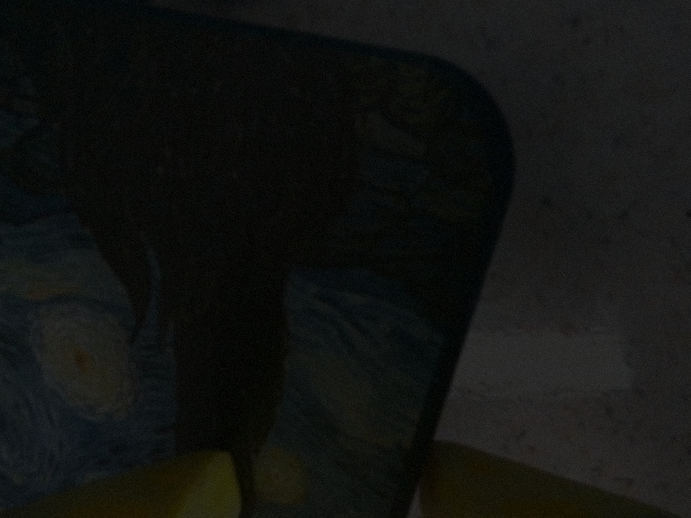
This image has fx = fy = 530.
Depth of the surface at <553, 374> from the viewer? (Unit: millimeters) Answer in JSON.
{"estimate_mm": 144}

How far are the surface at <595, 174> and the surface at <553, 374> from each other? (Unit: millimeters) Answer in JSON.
{"estimate_mm": 53}

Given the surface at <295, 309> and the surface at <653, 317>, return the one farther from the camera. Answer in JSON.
{"estimate": "surface at <653, 317>"}

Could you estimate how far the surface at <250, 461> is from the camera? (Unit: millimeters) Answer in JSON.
{"estimate_mm": 93}

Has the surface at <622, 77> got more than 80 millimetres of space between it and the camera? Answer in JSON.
{"estimate": true}

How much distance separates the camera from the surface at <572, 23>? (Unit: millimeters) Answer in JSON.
{"estimate_mm": 122}

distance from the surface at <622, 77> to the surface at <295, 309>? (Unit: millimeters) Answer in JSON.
{"estimate_mm": 93}

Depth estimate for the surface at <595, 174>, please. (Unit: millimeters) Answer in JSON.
{"estimate_mm": 129}

